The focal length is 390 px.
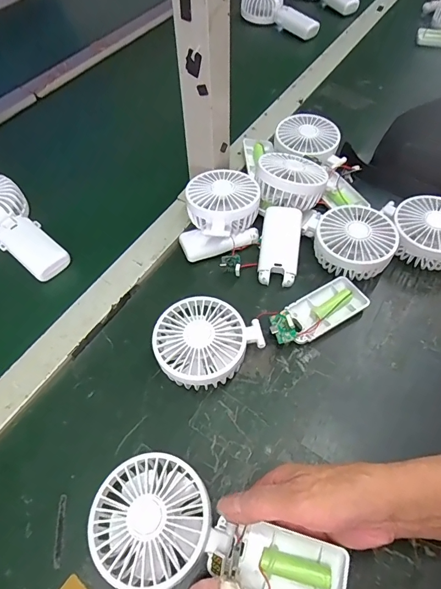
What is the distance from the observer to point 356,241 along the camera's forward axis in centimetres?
42.4

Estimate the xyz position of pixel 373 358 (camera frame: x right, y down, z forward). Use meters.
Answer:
(0.154, 0.064, 0.395)

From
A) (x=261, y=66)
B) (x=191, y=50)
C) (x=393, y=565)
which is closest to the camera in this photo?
(x=393, y=565)

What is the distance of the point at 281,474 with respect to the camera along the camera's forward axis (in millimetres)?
290

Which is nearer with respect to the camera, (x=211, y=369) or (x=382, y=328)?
(x=211, y=369)

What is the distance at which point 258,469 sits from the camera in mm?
339

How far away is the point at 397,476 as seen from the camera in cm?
26.2

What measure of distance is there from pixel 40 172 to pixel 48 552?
564 mm

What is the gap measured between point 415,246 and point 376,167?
0.522ft

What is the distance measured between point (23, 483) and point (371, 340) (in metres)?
0.355

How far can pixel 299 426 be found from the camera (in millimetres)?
359

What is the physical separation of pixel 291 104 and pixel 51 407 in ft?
1.865

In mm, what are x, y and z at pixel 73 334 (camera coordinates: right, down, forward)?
(-156, 43, 414)

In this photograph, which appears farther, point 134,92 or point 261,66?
point 261,66

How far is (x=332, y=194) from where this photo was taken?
0.501 metres

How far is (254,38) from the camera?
0.819 meters

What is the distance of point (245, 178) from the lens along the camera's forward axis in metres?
0.478

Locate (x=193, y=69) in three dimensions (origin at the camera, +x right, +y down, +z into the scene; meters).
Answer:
(-0.027, -0.229, 0.398)

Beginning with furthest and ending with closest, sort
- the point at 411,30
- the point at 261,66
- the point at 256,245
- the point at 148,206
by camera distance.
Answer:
1. the point at 261,66
2. the point at 411,30
3. the point at 148,206
4. the point at 256,245

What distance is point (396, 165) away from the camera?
0.528 meters

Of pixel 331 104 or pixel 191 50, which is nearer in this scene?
pixel 191 50

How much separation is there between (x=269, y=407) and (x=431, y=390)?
156 mm

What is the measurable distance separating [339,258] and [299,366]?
0.122m
